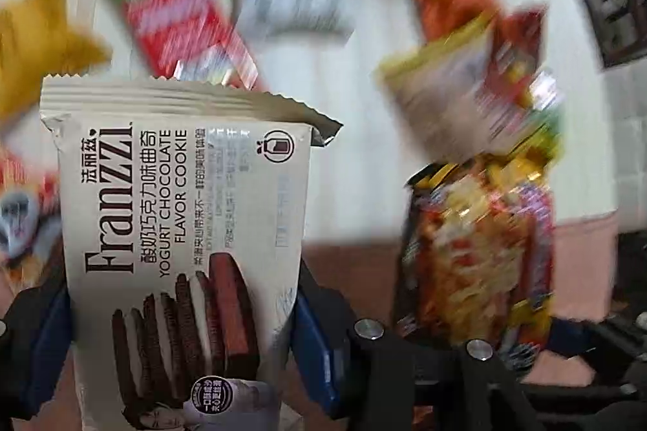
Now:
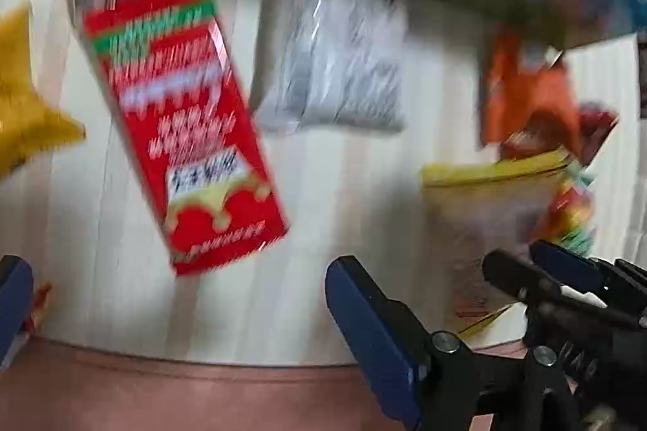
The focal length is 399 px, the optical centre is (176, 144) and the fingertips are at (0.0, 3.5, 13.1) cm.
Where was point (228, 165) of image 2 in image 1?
[221, 56]
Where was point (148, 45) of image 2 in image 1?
out of view
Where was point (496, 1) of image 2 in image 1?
out of view
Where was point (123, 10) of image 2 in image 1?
out of view
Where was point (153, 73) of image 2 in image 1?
[160, 2]
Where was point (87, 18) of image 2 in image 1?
out of view
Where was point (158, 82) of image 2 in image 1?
[163, 8]
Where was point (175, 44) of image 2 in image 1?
out of view
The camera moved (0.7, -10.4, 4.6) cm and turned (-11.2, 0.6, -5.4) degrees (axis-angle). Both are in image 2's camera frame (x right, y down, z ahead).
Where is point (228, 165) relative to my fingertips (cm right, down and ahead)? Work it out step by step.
In image 1: (221, 56)
Lens distortion: small
With the camera's turn undone = (221, 56) rotated by (11.2, -0.6, 5.4) degrees = (232, -25)
Shift in y = -25 − 165 = -190 px
Pixels from centre = -25 − 144 = -169 px
Depth = (focal length × move down − pixels from centre × move ahead) ÷ shift = (399 × (-10.4) − (-169) × 4.6) ÷ (-190) = (-4149.6 − (-777.4)) ÷ (-190) = -3372.2 ÷ (-190) = 17.7 cm
Right of the camera = (x − centre x) × depth ÷ focal length = (228 − 176) × 17.7 ÷ 399 = 2.3 cm
Down from the camera = (y − centre y) × depth ÷ focal length = (165 − 144) × 17.7 ÷ 399 = 0.9 cm
From the fingertips = (right, down, depth) − fingertips = (2.3, 0.9, 17.7) − (0.0, 3.5, 13.1) = (2.3, -2.6, 4.6) cm
Between the fingers? no
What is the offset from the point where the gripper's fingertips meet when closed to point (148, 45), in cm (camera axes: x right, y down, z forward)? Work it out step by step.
In image 1: out of view, so can't triangulate
Estimated depth ≈ 17.5 cm
Right of the camera ≈ -1.2 cm
Down from the camera ≈ -4.5 cm
From the fingertips = (right, down, depth) − fingertips = (-1.2, -4.5, 17.5) − (0.0, 3.5, 13.1) = (-1.2, -8.0, 4.4) cm
Between the fingers? no
